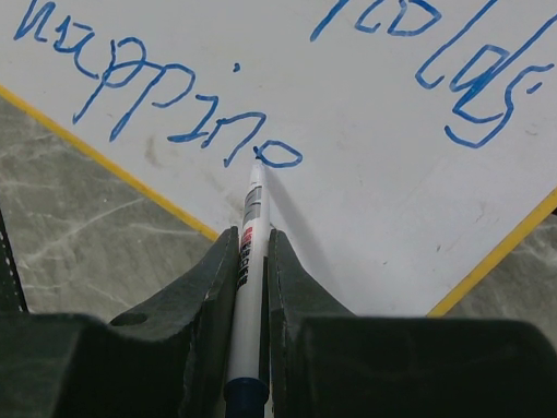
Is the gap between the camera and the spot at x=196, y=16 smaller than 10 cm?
No.
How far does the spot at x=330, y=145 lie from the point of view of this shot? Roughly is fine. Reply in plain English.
19 cm or so.
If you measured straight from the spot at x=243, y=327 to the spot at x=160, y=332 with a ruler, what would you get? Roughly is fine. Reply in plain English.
The distance is about 4 cm.
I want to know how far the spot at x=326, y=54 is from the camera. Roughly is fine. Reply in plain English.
I'd say 18 cm.
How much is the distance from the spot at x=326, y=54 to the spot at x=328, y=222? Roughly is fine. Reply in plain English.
Best guess: 8 cm.
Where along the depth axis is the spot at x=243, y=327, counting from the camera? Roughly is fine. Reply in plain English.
The camera is 10 cm from the spot at x=243, y=327.
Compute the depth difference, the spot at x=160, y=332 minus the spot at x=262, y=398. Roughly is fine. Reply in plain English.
Close to -2 cm.
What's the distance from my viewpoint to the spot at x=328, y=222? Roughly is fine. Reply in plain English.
The camera is 20 cm from the spot at x=328, y=222.
